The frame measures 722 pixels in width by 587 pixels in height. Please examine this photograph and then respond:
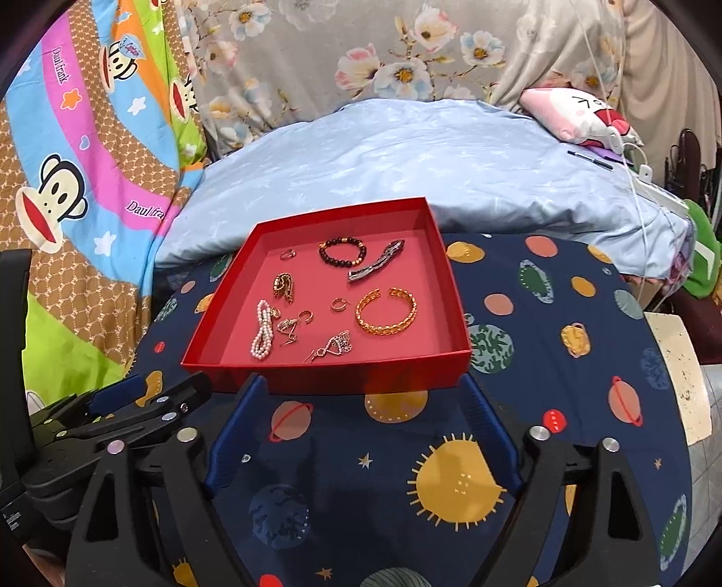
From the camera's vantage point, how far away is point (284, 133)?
87.3cm

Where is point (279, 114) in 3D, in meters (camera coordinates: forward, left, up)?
(0.913, 0.338, 0.771)

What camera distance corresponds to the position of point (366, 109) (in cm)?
85.4

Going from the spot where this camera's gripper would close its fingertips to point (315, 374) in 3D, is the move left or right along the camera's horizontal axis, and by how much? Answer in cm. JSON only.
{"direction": "left", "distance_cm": 3.6}

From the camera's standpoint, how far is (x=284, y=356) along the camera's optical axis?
10.30 inches

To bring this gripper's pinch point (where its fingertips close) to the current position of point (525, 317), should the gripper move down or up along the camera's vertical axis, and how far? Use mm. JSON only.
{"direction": "up", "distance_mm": 24}

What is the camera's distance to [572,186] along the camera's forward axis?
36.3 cm

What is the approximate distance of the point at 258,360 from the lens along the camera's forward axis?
0.263m

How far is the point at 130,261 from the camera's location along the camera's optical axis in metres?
0.398

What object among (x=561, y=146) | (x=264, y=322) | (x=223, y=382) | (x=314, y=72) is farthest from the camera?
(x=314, y=72)

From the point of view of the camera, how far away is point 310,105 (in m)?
0.891

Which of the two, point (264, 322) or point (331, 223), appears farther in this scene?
point (331, 223)

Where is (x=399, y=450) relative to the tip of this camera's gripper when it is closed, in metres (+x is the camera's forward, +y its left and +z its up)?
(0.052, -0.025, -0.069)

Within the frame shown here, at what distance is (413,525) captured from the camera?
0.460ft

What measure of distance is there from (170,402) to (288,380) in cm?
10.9

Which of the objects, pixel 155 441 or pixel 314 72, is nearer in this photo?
pixel 155 441

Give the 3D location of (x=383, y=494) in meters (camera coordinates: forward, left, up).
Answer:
(0.160, -0.014, -0.131)

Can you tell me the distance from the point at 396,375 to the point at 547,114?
97.3 cm

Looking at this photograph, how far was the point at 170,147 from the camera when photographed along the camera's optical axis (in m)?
0.572

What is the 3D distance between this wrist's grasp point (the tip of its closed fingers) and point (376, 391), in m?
0.093

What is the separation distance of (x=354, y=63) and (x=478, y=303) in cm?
101.2

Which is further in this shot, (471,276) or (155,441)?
(471,276)

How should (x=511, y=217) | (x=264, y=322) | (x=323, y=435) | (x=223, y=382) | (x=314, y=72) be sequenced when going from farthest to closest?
1. (x=314, y=72)
2. (x=511, y=217)
3. (x=264, y=322)
4. (x=223, y=382)
5. (x=323, y=435)

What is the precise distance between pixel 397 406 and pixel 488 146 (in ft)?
2.020

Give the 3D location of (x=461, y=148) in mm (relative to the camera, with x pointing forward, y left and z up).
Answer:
(529, -221, 348)

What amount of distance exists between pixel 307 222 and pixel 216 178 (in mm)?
523

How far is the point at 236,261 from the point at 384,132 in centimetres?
60.3
